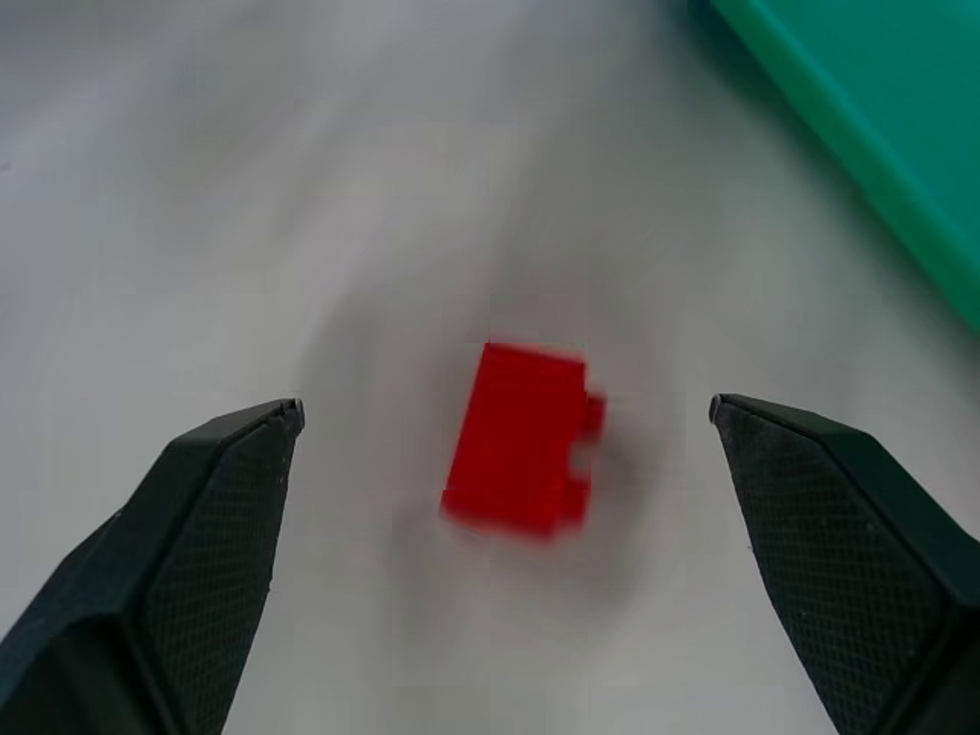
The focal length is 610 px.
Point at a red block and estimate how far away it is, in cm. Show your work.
Location: (521, 438)
Endpoints: (508, 531), (544, 351)
Apparent size = sqrt((544 - 508)^2 + (531 - 351)^2) = 184 px
Physical size ≈ 3.3 cm
Distance = focal length * physical size / apparent size = 610 * 3.3 / 184 = 10.9 cm
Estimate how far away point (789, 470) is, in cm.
8.0
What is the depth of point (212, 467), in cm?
7.0
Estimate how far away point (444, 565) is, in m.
0.116
